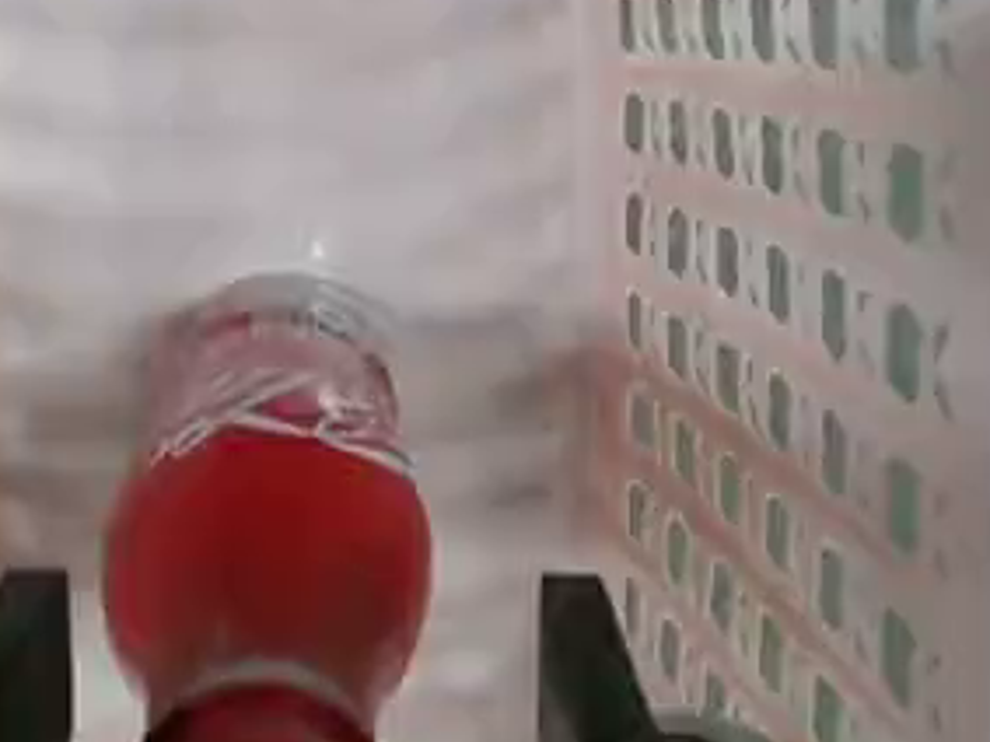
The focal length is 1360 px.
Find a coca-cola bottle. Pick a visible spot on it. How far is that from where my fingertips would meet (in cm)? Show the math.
Where the fingertips would meet: at (308, 631), depth ≈ 15.6 cm
Coca-cola bottle: at (264, 596), depth ≈ 17.9 cm
Ahead = object depth − fingertip depth = 17.9 − 15.6 = 2.3 cm
Right of the fingertips ≈ -0.7 cm
Down from the fingertips ≈ 0.3 cm
Straight-line distance = √(ahead² + right² + down²) = √(2.3² + (-0.7)² + 0.3²) = 2.4 cm
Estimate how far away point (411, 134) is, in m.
0.308
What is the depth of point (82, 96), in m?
0.303
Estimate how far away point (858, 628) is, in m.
0.202
